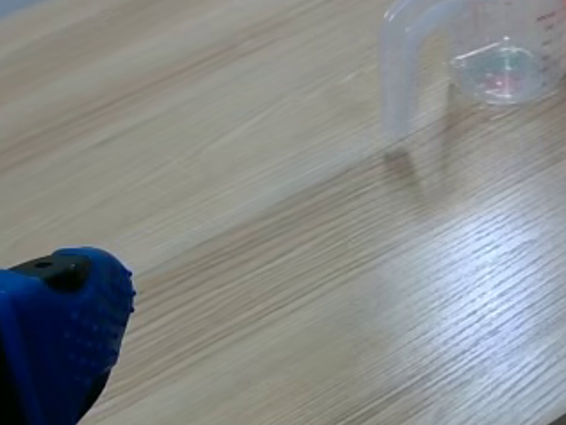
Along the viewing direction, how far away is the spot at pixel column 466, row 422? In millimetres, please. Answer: 302 mm from the camera.
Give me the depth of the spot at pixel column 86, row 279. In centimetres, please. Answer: Roughly 10.2 cm from the viewpoint.
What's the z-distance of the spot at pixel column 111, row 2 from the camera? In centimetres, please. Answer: I'd estimate 65.2 cm.
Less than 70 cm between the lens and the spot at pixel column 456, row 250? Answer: yes
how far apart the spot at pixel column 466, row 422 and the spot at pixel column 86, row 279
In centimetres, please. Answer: Just about 24.3 cm.
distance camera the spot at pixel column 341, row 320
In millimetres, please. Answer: Its depth is about 357 mm.
